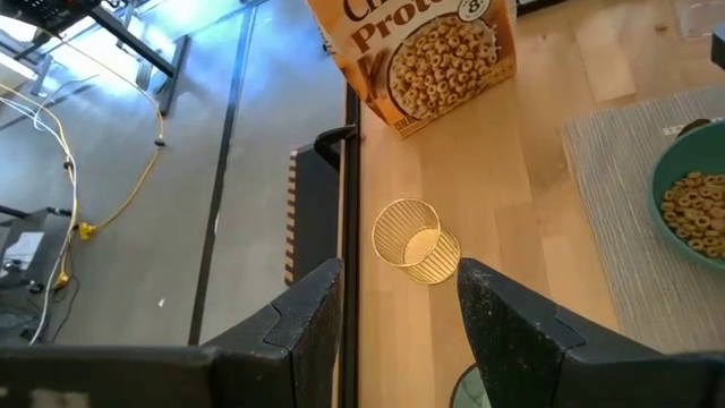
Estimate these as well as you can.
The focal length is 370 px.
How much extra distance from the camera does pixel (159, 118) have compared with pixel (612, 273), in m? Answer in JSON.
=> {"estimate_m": 2.25}
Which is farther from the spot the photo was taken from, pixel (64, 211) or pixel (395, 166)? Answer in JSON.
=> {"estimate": "pixel (64, 211)"}
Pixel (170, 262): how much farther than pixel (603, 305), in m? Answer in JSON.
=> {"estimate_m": 1.63}
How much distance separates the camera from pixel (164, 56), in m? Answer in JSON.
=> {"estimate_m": 2.96}
